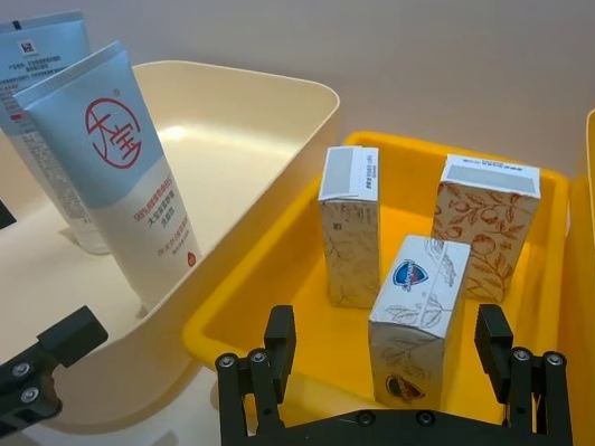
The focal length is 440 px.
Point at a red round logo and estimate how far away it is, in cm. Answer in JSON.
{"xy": [110, 122], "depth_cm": 23.2}
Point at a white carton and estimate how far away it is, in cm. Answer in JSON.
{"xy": [349, 186], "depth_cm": 26.3}
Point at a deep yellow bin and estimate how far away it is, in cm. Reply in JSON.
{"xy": [282, 271], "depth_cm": 29.4}
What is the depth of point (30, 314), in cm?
31.9
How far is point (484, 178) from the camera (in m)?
0.274
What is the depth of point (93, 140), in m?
0.219
